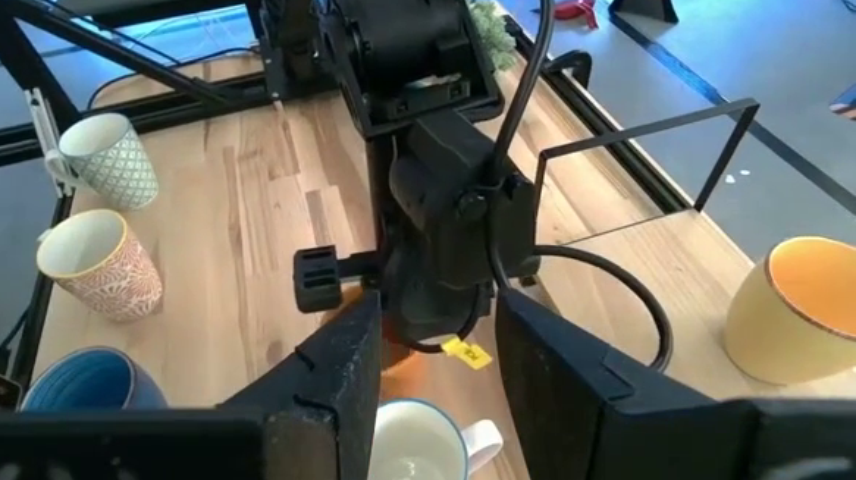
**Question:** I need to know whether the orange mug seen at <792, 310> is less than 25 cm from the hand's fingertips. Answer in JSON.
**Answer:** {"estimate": false}

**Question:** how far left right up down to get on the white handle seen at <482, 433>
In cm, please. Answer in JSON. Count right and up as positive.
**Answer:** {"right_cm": 5, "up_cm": -19}

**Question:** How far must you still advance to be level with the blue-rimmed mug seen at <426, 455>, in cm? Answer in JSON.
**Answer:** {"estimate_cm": 18}

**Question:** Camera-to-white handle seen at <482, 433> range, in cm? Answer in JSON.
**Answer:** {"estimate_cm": 33}

